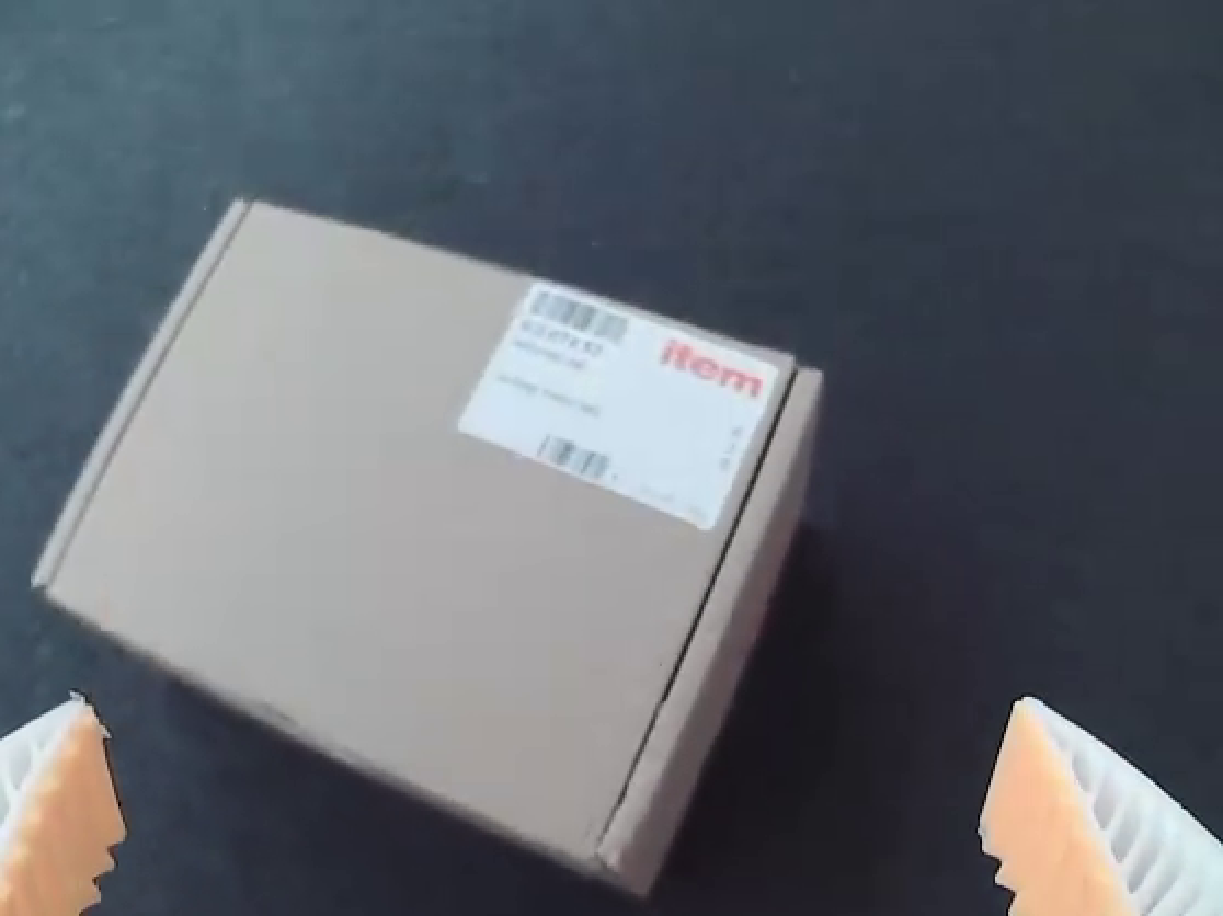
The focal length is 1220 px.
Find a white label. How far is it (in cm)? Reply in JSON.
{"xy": [623, 408], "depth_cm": 28.9}
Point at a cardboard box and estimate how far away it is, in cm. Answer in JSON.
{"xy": [369, 573], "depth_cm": 28.7}
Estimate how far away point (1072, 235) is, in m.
0.388
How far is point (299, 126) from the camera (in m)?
0.456
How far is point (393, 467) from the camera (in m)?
0.294
